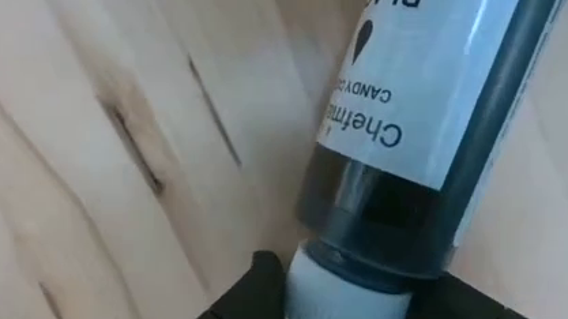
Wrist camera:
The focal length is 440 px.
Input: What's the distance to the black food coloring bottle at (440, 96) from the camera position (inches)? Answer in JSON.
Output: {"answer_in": 2.9}
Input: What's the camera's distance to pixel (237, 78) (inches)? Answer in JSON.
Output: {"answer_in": 4.2}
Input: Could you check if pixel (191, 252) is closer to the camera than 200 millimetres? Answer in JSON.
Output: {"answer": true}
